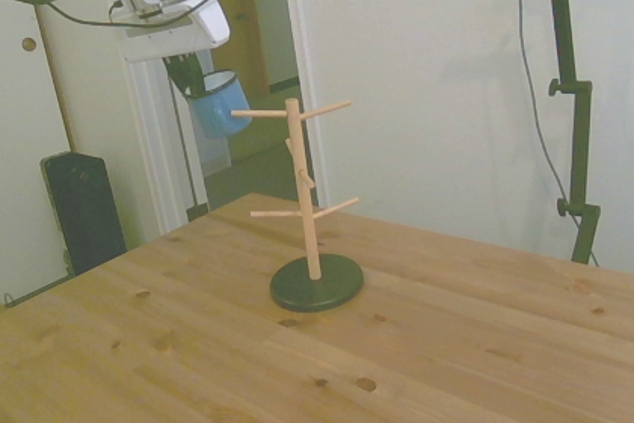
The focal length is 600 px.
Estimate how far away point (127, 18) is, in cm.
88.6
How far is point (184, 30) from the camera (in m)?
0.845
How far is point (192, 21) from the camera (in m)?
0.831
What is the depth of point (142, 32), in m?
0.889
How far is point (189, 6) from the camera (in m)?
0.810
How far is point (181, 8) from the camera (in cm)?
82.1
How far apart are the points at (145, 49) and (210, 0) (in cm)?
14.5
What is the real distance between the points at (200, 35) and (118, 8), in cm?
16.7
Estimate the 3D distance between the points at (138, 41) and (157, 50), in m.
0.038
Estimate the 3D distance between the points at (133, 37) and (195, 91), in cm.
12.3
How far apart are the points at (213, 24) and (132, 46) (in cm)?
16.7
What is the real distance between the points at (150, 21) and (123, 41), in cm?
7.3
